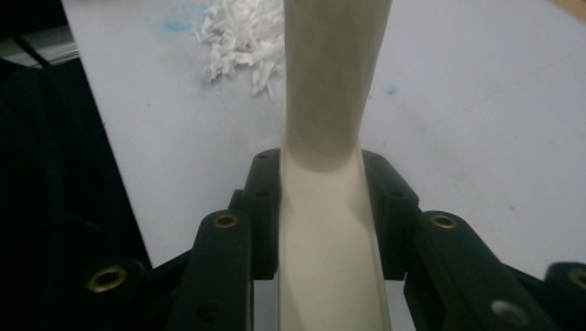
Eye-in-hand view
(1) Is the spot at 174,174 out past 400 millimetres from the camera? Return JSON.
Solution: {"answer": false}
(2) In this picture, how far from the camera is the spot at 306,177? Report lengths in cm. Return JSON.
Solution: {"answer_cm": 9.3}
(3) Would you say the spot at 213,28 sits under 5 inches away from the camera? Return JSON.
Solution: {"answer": false}
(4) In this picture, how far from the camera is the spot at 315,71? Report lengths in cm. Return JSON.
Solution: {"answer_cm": 7.3}
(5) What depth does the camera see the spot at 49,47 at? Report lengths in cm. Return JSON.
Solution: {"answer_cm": 116.2}
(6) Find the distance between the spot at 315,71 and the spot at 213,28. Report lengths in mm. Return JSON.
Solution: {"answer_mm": 256}
